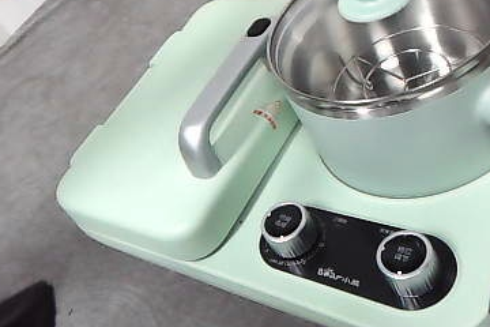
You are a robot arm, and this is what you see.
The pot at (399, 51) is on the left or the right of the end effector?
In this image, the pot at (399, 51) sits on the gripper's right.
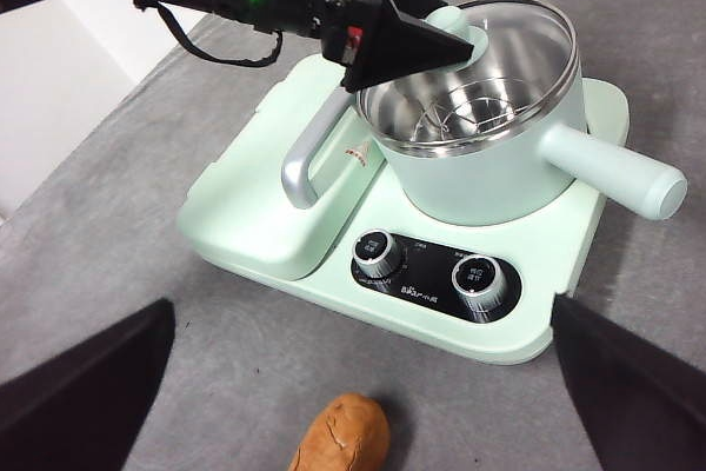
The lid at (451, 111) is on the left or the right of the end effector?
In this image, the lid at (451, 111) sits on the gripper's right.
